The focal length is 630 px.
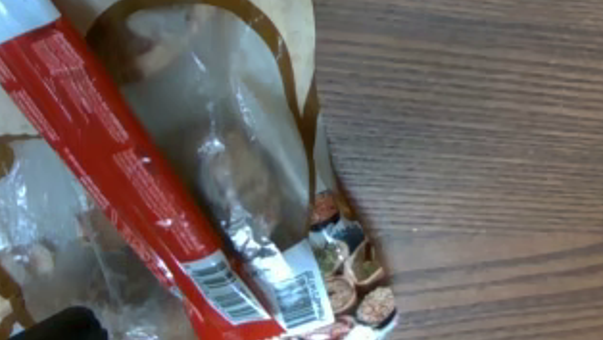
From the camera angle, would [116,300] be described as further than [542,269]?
No

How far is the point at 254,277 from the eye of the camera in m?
0.22

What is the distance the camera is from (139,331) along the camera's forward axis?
24.2 cm

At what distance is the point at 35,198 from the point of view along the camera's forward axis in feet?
0.77

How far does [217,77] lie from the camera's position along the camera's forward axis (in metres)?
0.20

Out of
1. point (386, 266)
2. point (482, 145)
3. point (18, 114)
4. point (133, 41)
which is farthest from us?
point (386, 266)

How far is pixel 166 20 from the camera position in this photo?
192 millimetres

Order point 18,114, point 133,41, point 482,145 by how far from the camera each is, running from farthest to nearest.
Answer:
point 482,145
point 18,114
point 133,41

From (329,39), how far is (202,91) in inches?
1.90

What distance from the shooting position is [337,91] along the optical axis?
0.752 ft

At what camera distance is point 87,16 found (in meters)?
0.19

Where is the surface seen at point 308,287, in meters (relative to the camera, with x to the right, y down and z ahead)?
(0.003, 0.042, 0.232)

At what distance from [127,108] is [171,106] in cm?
1.5

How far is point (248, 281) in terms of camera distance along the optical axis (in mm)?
224

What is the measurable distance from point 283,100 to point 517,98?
89 mm

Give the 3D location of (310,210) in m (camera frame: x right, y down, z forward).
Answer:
(0.004, 0.014, 0.229)

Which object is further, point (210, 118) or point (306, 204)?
point (306, 204)

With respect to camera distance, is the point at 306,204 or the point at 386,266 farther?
the point at 386,266

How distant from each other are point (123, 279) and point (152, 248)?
0.03m

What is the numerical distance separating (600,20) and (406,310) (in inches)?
5.74

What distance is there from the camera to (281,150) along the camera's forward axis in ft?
0.72

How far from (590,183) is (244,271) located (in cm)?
14.3

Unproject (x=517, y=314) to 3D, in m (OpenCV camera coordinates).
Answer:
(0.097, 0.066, 0.274)
